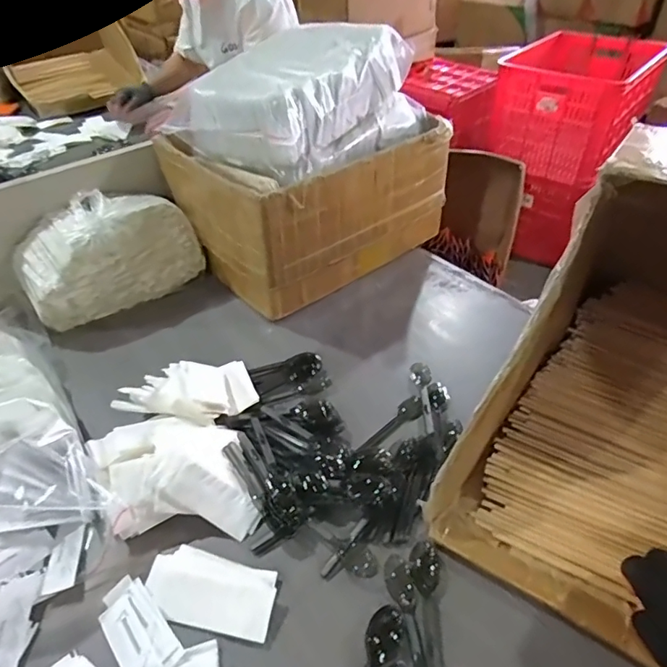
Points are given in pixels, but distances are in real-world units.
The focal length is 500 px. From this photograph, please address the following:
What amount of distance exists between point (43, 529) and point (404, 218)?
67.0 cm

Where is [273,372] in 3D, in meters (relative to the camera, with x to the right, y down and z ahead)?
(-0.084, 0.055, 0.689)

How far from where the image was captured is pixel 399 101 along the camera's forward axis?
82.8 centimetres

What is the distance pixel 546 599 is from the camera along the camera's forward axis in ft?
1.496

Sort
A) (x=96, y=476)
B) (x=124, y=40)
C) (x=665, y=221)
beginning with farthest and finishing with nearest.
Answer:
1. (x=124, y=40)
2. (x=665, y=221)
3. (x=96, y=476)

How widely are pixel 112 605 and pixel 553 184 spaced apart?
1802mm

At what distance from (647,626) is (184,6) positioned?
1.613 metres

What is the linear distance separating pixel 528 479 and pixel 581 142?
1.464m

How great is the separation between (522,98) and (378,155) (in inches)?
49.46

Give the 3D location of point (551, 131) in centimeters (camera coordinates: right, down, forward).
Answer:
(73.6, -68.3, 167.6)

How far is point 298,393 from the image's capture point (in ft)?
2.179

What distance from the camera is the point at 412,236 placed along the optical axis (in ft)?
2.895

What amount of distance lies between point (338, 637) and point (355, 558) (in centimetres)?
7.1

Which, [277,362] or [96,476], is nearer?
[96,476]

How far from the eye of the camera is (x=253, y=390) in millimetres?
641

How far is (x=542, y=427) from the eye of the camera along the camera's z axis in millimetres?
595

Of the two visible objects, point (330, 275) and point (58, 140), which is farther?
point (58, 140)

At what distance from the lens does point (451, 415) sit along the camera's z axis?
24.36 inches

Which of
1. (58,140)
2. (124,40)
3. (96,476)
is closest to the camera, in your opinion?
(96,476)

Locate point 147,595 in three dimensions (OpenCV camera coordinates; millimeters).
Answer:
(-177, 250, 474)

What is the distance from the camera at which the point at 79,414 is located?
65.1 cm

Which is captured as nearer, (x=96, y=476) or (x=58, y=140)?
(x=96, y=476)

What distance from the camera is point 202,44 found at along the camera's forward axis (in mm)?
1365
